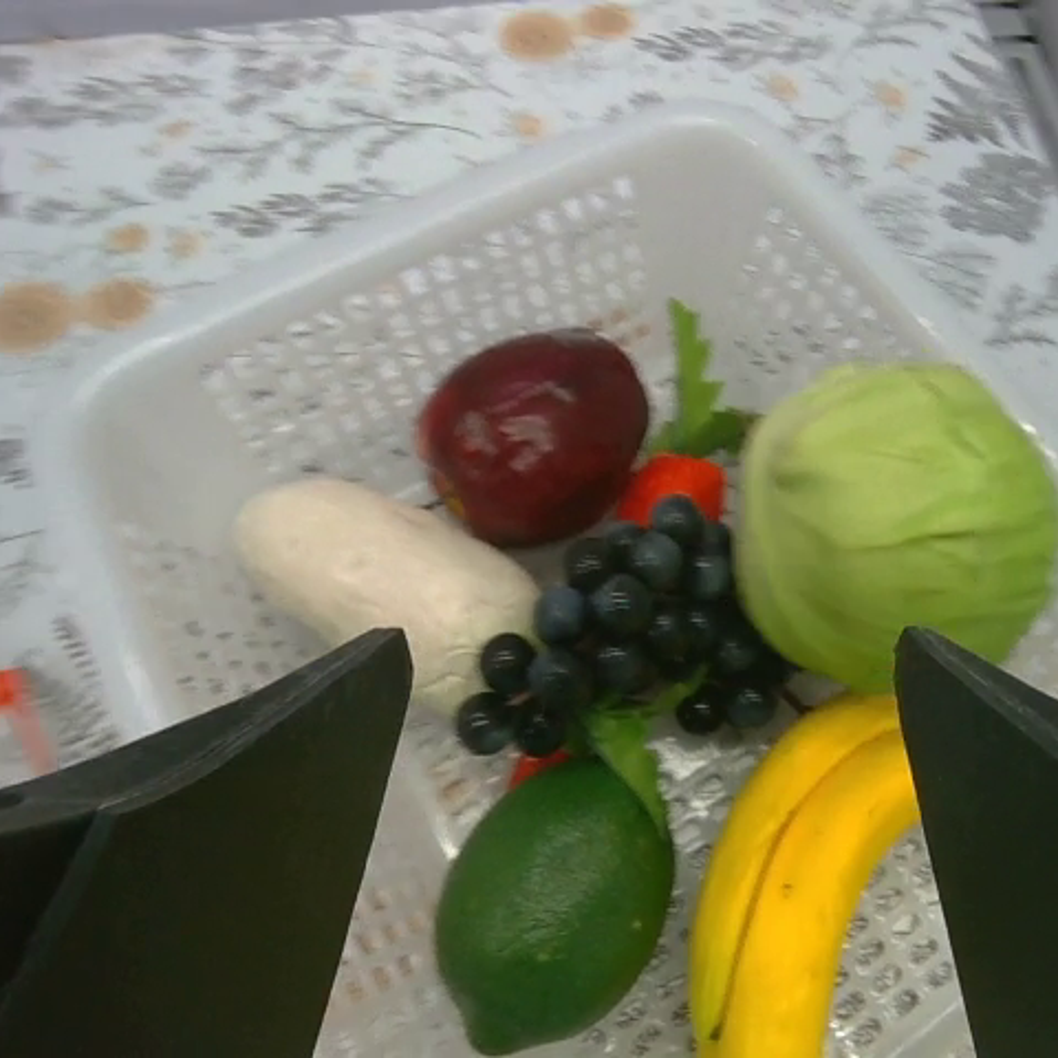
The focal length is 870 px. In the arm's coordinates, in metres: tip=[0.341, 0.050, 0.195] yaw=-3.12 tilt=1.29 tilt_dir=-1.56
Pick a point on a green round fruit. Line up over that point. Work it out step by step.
Green round fruit: at (552, 913)
Spot straight below the gripper: (640, 763)
Gap right in the picture ~ -0.024 m
Gap up in the picture ~ -0.041 m
Picture right, in the arm's axes = (cos(yaw), sin(yaw)) = (cos(-3.12), sin(-3.12)) = (-1.000, -0.022)
Picture up, in the arm's axes = (-sin(yaw), cos(yaw)) = (0.022, -1.000)
Move = gap right * picture right + gap up * picture up = -0.024 * (-1.000, -0.022) + (-0.041) * (0.022, -1.000) = (0.023, 0.042) m
New position = tip + move = (0.341, 0.050) + (0.023, 0.042) = (0.364, 0.092) m
Distance to move = sqrt(0.023**2 + 0.042**2) = 0.048 m
Lined up before the move (within 0.02 m)? 0.048 >= 0.02, so no
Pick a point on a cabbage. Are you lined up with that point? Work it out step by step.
Cabbage: at (900, 505)
Spot straight below the gripper: (640, 763)
Gap right in the picture ~ 0.065 m
Gap up in the picture ~ 0.055 m
Picture right, in the arm's axes = (cos(yaw), sin(yaw)) = (cos(-3.12), sin(-3.12)) = (-1.000, -0.022)
Picture up, in the arm's axes = (-sin(yaw), cos(yaw)) = (0.022, -1.000)
Move = gap right * picture right + gap up * picture up = 0.065 * (-1.000, -0.022) + 0.055 * (0.022, -1.000) = (-0.064, -0.056) m
New position = tip + move = (0.341, 0.050) + (-0.064, -0.056) = (0.277, -0.006) m
Distance to move = sqrt((-0.064)**2 + (-0.056)**2) = 0.085 m
Lined up (within 0.02 m)? 0.085 >= 0.02, so no
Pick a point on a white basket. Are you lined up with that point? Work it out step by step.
White basket: at (300, 369)
Spot straight below the gripper: (640, 763)
Gap right in the picture ~ -0.117 m
Gap up in the picture ~ 0.128 m
Picture right, in the arm's axes = (cos(yaw), sin(yaw)) = (cos(-3.12), sin(-3.12)) = (-1.000, -0.022)
Picture up, in the arm's axes = (-sin(yaw), cos(yaw)) = (0.022, -1.000)
Move = gap right * picture right + gap up * picture up = -0.117 * (-1.000, -0.022) + 0.128 * (0.022, -1.000) = (0.120, -0.125) m
New position = tip + move = (0.341, 0.050) + (0.120, -0.125) = (0.461, -0.075) m
Distance to move = sqrt(0.120**2 + (-0.125)**2) = 0.173 m
Lined up (within 0.02 m)? 0.173 >= 0.02, so no
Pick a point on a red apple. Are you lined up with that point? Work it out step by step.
Red apple: at (532, 430)
Spot straight below the gripper: (640, 763)
Gap right in the picture ~ -0.037 m
Gap up in the picture ~ 0.106 m
Picture right, in the arm's axes = (cos(yaw), sin(yaw)) = (cos(-3.12), sin(-3.12)) = (-1.000, -0.022)
Picture up, in the arm's axes = (-sin(yaw), cos(yaw)) = (0.022, -1.000)
Move = gap right * picture right + gap up * picture up = -0.037 * (-1.000, -0.022) + 0.106 * (0.022, -1.000) = (0.039, -0.105) m
New position = tip + move = (0.341, 0.050) + (0.039, -0.105) = (0.380, -0.055) m
Distance to move = sqrt(0.039**2 + (-0.105)**2) = 0.112 m
Lined up (within 0.02 m)? 0.112 >= 0.02, so no
